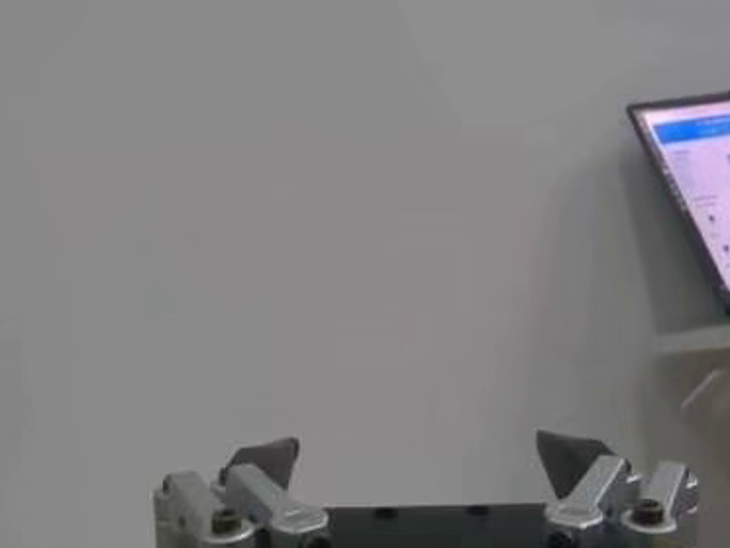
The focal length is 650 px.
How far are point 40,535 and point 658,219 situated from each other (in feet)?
2.17

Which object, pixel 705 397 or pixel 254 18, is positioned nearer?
pixel 705 397

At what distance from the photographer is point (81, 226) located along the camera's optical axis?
0.59 metres

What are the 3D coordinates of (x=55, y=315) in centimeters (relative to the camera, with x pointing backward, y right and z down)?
(-57.7, -26.9, 3.7)

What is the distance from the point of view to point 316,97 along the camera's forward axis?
0.64 metres

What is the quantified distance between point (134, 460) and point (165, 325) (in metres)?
0.12

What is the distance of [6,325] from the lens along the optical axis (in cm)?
57.2

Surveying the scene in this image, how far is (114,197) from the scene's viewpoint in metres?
0.60

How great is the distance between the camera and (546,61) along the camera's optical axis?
0.68 metres

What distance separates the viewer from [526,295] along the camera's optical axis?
63.5 centimetres

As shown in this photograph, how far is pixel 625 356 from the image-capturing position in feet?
2.10

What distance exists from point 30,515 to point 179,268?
24.6 cm

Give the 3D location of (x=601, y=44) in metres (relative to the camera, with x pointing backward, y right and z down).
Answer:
(-0.690, 0.254, -0.245)

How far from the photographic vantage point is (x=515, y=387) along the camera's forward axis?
0.62 m

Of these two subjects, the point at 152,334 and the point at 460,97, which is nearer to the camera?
the point at 152,334

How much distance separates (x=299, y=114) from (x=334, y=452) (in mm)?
320

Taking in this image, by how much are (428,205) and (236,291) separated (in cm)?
20.1

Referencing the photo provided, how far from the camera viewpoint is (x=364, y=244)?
2.039ft

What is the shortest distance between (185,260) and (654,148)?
45.9cm

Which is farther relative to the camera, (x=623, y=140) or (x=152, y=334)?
(x=623, y=140)

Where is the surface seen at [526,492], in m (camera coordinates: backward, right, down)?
(-0.606, 0.157, 0.211)
